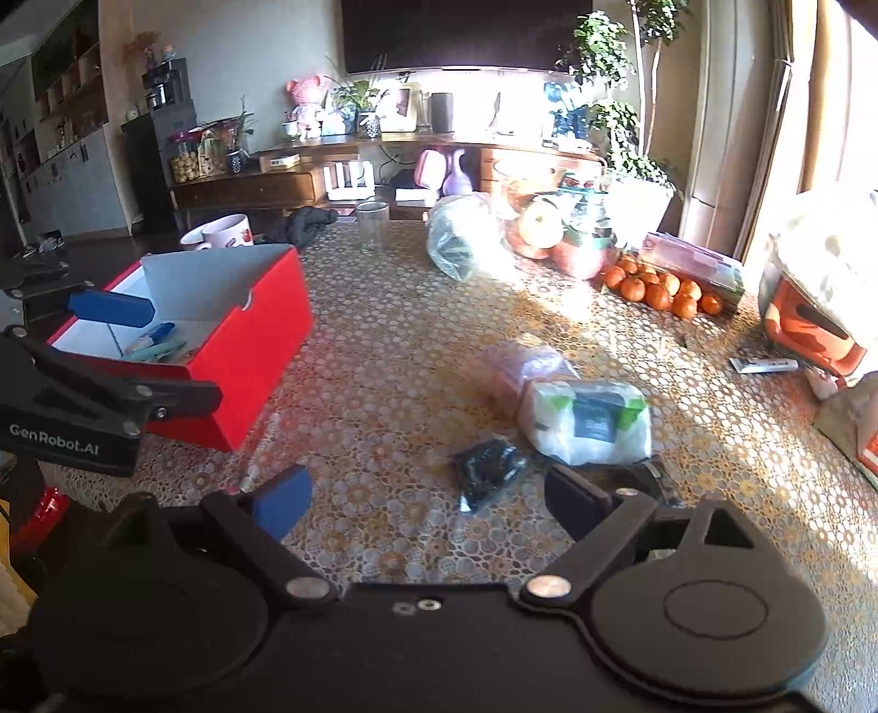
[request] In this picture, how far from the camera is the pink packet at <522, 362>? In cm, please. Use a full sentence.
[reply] Relative to the camera, the pink packet at <522, 362> sits at a depth of 35.4 cm.
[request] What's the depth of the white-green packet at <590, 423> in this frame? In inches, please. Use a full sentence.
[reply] The white-green packet at <590, 423> sits 12.5 in from the camera.
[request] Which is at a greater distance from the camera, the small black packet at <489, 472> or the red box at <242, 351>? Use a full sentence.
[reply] Out of the small black packet at <489, 472> and the red box at <242, 351>, the one further from the camera is the red box.
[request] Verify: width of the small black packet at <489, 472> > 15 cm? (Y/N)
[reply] N
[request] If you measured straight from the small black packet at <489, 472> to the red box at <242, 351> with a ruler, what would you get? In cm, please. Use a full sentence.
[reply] The small black packet at <489, 472> and the red box at <242, 351> sit about 23.9 cm from each other.
